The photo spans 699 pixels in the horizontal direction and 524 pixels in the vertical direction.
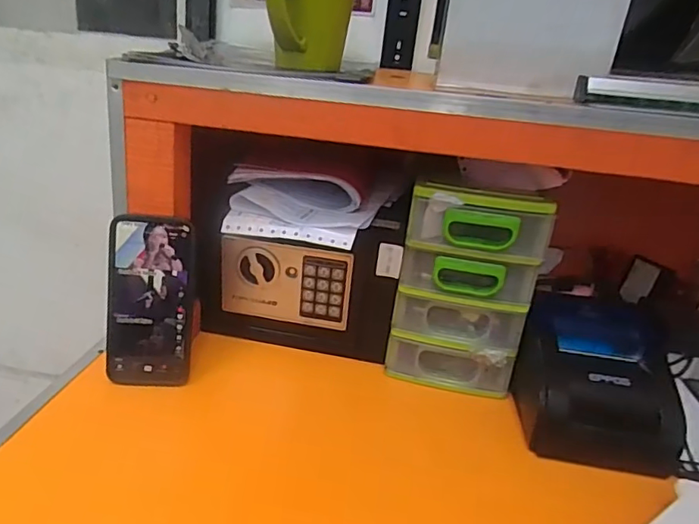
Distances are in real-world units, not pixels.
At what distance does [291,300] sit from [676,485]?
15.29 inches

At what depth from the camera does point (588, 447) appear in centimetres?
51.6

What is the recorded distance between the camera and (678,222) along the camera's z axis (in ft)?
2.355

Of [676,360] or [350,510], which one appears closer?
[350,510]

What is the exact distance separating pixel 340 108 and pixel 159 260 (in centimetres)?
23.1

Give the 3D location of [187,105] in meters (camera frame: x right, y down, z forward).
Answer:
(-0.152, -0.146, 0.484)

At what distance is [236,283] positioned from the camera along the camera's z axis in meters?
0.603

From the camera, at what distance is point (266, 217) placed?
54.6 centimetres

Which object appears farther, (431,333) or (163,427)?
(431,333)

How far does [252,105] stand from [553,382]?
0.376 meters

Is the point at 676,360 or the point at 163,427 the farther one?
the point at 676,360

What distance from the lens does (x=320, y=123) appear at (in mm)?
483

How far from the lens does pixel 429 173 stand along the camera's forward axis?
59.9cm

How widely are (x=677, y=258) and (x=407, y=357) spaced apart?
419 mm

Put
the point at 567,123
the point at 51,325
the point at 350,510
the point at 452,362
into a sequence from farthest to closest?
1. the point at 51,325
2. the point at 452,362
3. the point at 350,510
4. the point at 567,123

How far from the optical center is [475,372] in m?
0.598

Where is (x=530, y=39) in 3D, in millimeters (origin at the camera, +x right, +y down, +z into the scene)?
(161, -200, 492)

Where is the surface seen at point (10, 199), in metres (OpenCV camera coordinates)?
(-0.654, -0.120, 0.973)

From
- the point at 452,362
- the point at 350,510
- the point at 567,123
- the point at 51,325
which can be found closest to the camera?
the point at 567,123

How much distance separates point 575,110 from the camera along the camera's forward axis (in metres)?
0.442

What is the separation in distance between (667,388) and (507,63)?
0.343m

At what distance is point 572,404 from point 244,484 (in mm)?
314

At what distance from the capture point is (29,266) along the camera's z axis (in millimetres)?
1009
